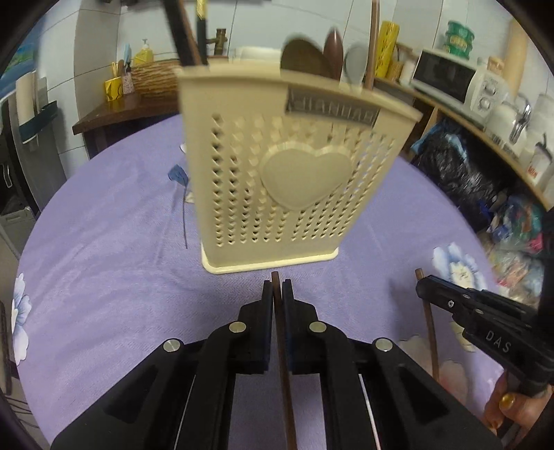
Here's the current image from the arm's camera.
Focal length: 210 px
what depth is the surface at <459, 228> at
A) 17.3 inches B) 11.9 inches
B

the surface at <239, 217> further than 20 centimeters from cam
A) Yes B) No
B

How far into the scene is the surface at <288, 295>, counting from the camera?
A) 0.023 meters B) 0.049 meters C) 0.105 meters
C

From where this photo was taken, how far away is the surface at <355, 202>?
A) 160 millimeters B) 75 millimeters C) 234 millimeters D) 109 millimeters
A

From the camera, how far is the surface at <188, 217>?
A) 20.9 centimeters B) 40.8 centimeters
A

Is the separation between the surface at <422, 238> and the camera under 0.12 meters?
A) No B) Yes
A

